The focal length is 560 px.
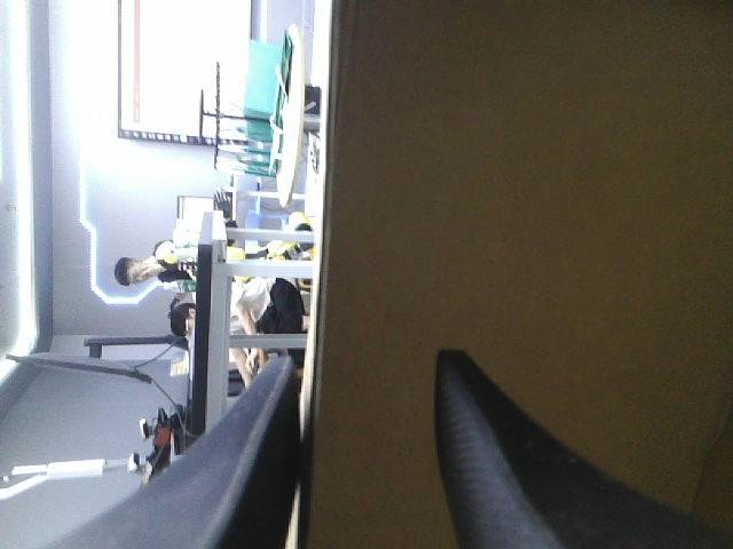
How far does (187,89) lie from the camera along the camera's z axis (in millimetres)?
4813

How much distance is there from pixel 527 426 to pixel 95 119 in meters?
5.185

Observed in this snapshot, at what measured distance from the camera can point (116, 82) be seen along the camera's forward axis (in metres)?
4.653

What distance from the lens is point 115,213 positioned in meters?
4.818

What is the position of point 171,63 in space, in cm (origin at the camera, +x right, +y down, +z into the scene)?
(-158.8, -152.8, 475.5)

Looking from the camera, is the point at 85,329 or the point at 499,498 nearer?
the point at 499,498

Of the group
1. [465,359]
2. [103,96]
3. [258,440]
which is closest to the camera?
[258,440]

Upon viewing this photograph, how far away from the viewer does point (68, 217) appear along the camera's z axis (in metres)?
4.735

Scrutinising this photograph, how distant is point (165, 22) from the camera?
15.364 ft

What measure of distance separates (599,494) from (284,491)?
0.052m

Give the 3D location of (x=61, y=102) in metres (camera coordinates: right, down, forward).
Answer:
(-2.401, -1.153, 4.572)

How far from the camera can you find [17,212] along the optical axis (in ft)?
14.318

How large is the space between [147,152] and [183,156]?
293mm

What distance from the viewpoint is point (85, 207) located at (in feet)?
15.595

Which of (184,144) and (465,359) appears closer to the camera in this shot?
(465,359)

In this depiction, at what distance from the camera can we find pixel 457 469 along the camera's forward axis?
0.099 meters

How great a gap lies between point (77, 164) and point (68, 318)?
4.279ft

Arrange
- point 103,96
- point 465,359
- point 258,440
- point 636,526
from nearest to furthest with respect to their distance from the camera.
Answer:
1. point 636,526
2. point 258,440
3. point 465,359
4. point 103,96

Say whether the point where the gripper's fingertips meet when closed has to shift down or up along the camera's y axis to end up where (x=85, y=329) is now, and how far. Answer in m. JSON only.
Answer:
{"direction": "down", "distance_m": 0.686}

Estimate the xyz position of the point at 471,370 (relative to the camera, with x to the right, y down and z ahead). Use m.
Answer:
(0.020, 0.023, 0.105)

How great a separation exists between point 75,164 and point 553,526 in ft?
17.178

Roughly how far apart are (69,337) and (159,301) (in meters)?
0.770

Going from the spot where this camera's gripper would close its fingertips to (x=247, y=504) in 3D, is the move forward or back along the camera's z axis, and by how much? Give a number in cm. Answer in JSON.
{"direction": "back", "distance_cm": 4.9}

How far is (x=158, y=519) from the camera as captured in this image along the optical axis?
6.4cm

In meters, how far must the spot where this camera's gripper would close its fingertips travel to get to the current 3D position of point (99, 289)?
5.258

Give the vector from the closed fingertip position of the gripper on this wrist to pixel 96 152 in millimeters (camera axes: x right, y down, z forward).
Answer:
(-2185, -805, 4585)
